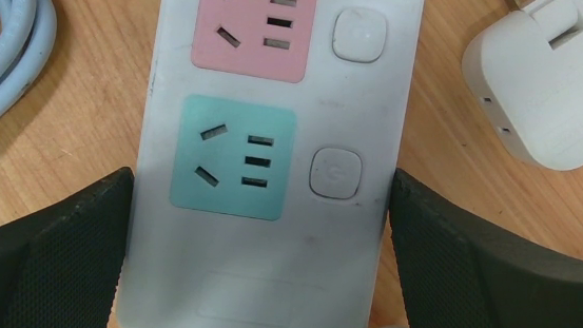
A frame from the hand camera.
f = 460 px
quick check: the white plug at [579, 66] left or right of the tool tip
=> Should be right.
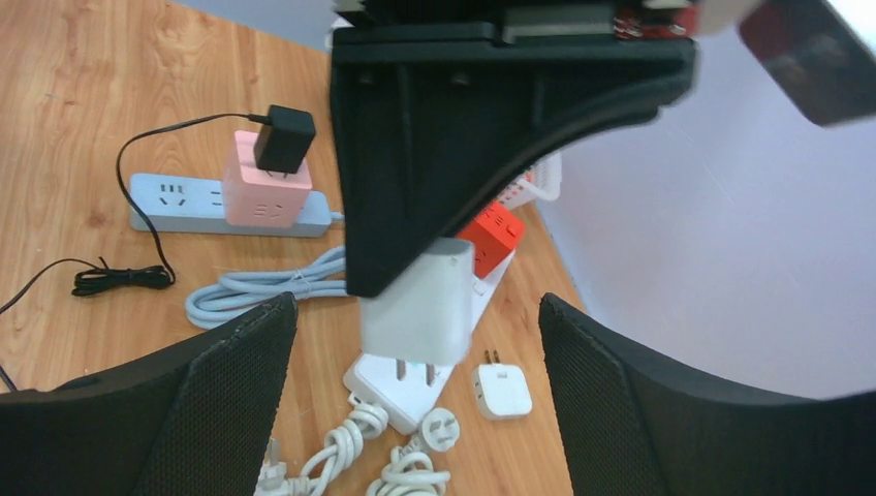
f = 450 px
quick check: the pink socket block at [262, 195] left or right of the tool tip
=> Should be left.
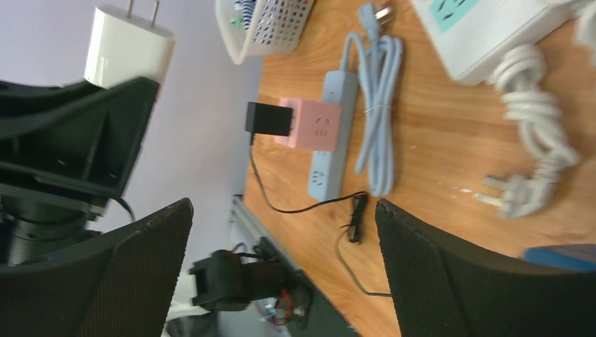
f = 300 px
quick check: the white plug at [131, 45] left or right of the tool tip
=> Should be left.
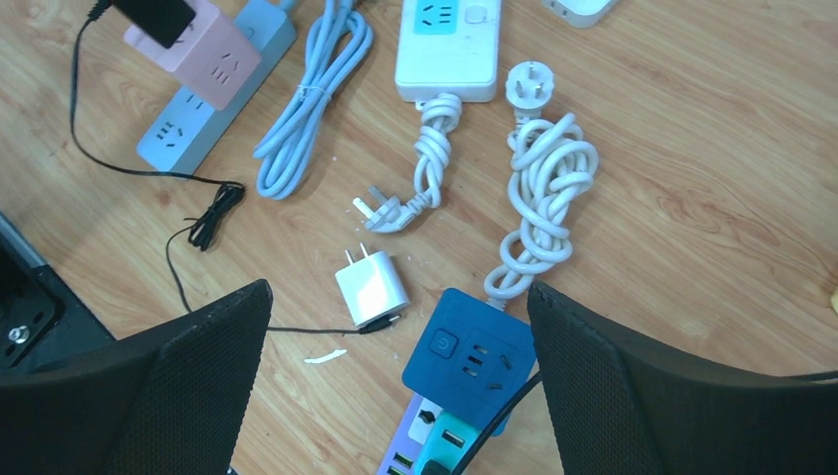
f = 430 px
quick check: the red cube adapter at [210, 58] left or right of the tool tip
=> Should be left.
